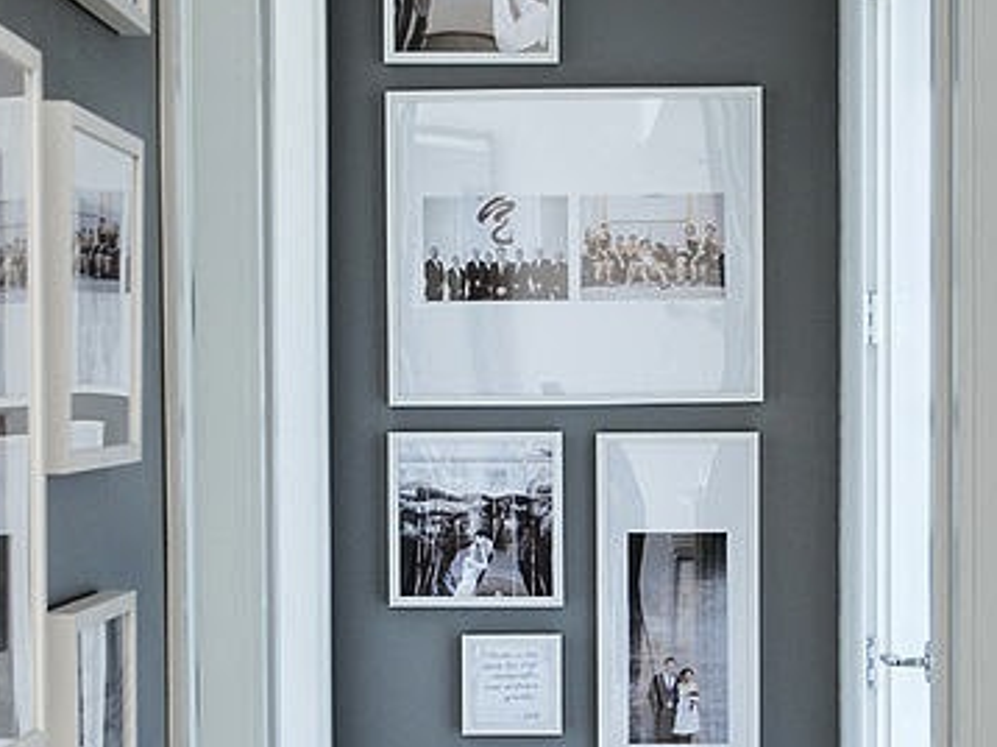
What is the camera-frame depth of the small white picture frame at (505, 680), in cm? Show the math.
Edge pixels: (511, 633), (511, 741)
Real span across the view ≈ 22.4 cm
Apparent span = 741 - 633 = 108 px
Focal length ≈ 2470 px
Distance from the camera = focal length × real span / apparent span = 2470 × 22.4 / 108 = 512.3 cm
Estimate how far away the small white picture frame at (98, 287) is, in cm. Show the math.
Edge pixels: (87, 111), (87, 473)
Real span across the view ≈ 37.0 cm
Apparent span = 473 - 111 = 362 px
Distance from the camera = focal length × real span / apparent span = 2470 × 37.0 / 362 = 252.5 cm
